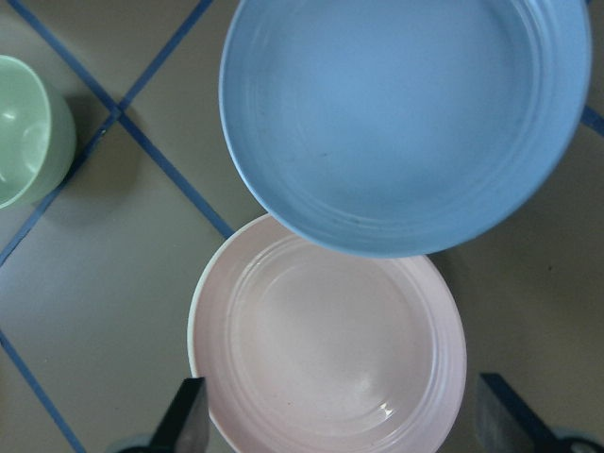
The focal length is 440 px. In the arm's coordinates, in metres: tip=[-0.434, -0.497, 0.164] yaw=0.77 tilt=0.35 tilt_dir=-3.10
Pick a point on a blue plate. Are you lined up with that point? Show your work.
Blue plate: at (391, 126)
Spot straight below the gripper: (384, 331)
Gap right in the image: about 0.016 m
Gap up in the image: about 0.125 m
Image right, in the arm's axes = (cos(yaw), sin(yaw)) = (cos(0.77), sin(0.77)) = (0.718, 0.696)
Image up, in the arm's axes = (-sin(yaw), cos(yaw)) = (-0.696, 0.718)
Move = gap right * image right + gap up * image up = 0.016 * (0.718, 0.696) + 0.125 * (-0.696, 0.718) = (-0.076, 0.101) m
Target = tip + move = (-0.434, -0.497) + (-0.076, 0.101) = (-0.510, -0.396) m
Distance to move = sqrt((-0.076)^2 + 0.101^2) = 0.126 m
Lined up (within 0.02 m)? 0.126 >= 0.02, so no
